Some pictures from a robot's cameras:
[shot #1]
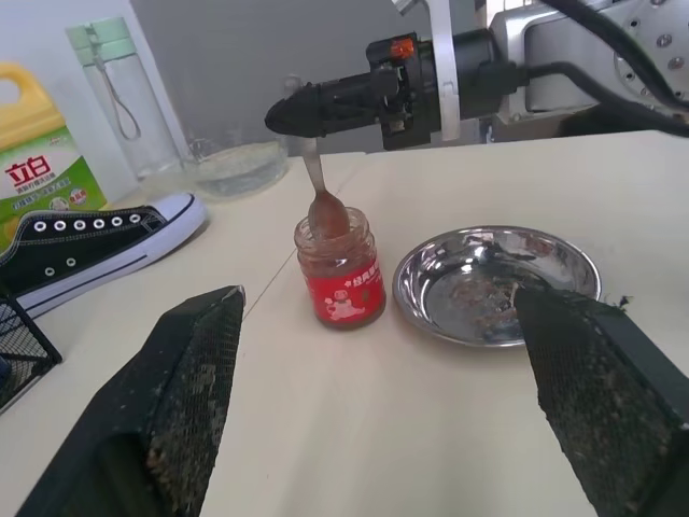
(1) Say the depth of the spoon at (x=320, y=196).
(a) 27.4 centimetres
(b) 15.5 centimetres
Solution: a
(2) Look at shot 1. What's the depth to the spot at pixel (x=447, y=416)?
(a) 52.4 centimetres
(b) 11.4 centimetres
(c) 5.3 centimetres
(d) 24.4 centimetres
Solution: d
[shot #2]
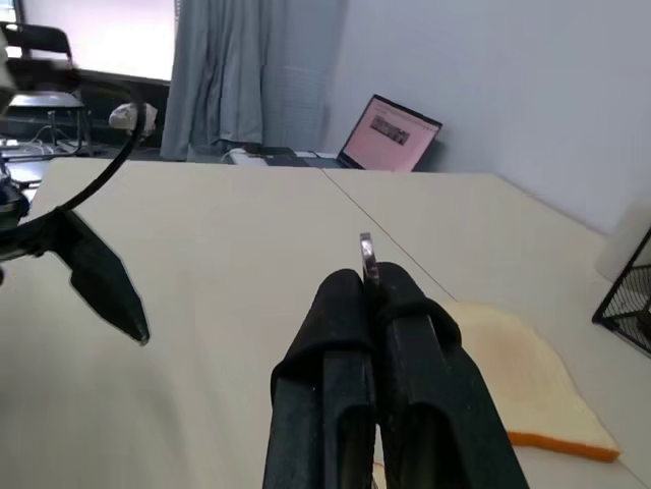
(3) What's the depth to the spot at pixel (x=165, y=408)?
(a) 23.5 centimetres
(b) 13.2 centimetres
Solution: a
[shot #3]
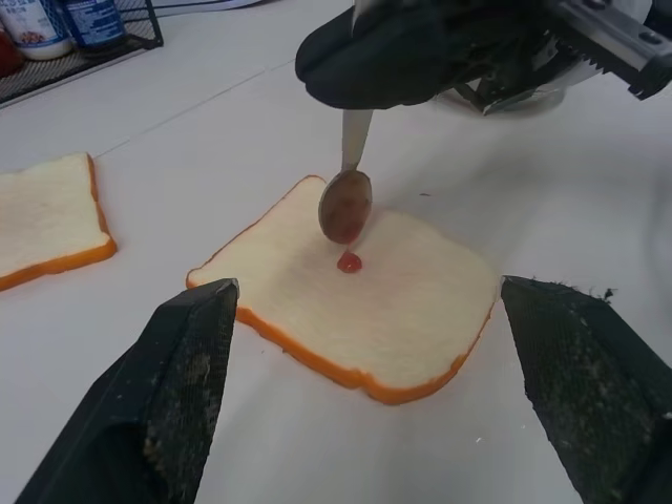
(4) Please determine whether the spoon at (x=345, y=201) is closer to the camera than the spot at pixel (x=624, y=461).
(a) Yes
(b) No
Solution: b
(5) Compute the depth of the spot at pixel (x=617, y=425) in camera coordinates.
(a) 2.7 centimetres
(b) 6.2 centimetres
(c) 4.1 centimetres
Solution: b
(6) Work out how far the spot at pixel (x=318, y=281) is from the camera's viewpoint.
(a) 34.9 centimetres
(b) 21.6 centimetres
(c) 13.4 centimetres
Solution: b
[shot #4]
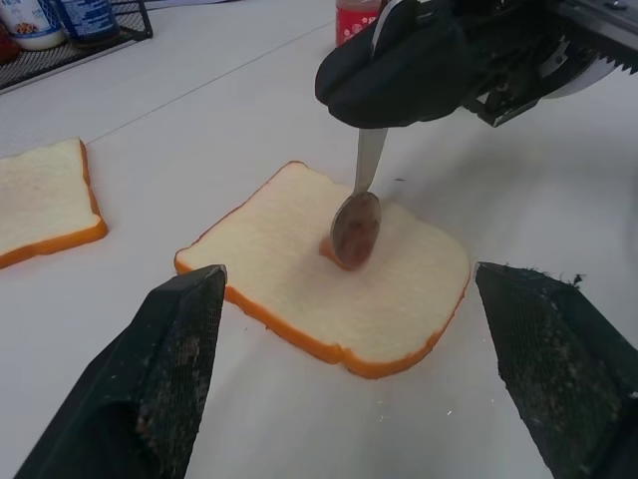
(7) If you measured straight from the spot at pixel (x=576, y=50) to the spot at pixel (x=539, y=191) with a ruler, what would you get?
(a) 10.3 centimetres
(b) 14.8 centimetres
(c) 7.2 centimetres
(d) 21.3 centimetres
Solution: b
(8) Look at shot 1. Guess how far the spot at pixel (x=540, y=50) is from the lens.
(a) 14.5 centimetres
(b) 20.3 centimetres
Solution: b
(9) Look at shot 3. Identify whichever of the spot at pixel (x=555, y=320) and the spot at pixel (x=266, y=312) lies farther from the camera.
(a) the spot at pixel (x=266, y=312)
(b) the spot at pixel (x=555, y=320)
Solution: a
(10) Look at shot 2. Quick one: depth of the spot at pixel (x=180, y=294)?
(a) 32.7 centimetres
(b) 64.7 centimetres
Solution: a
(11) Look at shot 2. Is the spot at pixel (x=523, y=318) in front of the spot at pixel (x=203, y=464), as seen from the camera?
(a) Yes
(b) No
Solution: b
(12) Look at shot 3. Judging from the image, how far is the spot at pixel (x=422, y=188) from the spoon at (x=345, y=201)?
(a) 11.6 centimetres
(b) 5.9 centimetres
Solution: a
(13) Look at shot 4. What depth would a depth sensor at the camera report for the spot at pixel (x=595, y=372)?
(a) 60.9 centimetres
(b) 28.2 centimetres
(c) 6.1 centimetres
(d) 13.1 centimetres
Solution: c
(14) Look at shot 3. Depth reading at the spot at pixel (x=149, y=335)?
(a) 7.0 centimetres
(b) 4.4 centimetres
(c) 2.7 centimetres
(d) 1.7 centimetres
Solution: a
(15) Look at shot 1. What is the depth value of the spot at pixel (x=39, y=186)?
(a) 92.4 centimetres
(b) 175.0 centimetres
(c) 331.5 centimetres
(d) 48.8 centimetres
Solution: d
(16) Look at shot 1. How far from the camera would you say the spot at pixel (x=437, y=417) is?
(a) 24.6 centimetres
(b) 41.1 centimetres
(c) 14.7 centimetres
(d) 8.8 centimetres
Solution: a
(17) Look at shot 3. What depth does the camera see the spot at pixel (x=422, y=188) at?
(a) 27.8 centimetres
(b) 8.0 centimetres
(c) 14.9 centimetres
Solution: a
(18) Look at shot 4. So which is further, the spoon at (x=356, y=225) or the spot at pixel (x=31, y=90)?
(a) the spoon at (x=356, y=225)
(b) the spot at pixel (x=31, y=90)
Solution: b
